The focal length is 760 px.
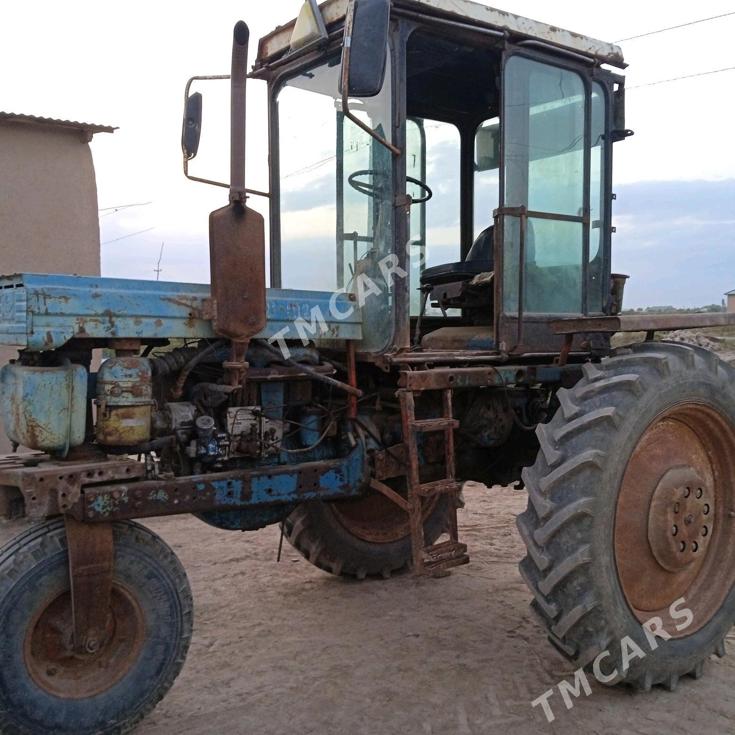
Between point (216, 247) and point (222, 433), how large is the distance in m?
0.77

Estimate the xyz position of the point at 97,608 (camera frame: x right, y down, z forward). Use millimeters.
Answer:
(-942, 840, 2656)

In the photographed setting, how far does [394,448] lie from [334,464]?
0.34 metres

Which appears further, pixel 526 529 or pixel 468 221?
pixel 468 221

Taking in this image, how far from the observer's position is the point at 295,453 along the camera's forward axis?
3.47 meters

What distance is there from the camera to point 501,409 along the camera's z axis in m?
3.99

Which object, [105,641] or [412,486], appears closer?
[105,641]

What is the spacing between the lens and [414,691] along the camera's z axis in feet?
10.4

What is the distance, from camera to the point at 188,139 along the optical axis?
3.59 m

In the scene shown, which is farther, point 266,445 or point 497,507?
point 497,507

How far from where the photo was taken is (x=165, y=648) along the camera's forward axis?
2812mm

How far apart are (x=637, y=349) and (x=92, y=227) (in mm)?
5525

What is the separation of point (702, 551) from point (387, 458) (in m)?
1.47

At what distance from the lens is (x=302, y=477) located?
3275 millimetres

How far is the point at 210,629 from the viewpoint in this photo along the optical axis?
3893 mm

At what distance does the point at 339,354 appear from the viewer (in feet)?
11.8

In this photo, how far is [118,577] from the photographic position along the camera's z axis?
8.98ft

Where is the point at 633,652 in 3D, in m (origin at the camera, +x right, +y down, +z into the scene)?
(1.05, 1.13, 3.00)

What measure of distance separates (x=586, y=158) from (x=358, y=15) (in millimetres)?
1802

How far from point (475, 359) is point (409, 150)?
1.78 metres

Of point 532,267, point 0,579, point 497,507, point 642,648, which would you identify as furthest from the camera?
point 497,507

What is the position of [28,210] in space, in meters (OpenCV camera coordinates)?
(-3.04, -1.41, 6.83)

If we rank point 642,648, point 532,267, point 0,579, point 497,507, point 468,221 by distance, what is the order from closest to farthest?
point 0,579, point 642,648, point 532,267, point 468,221, point 497,507
